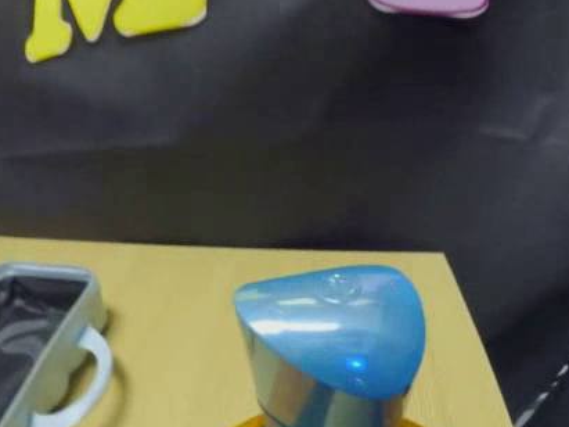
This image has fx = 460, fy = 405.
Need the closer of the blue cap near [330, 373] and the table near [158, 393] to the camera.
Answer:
blue cap
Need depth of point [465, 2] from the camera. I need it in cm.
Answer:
54
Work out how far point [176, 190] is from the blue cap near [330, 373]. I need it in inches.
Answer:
27
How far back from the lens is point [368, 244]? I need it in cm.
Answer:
73
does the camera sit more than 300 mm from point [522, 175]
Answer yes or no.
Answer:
yes
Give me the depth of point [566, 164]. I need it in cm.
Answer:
61
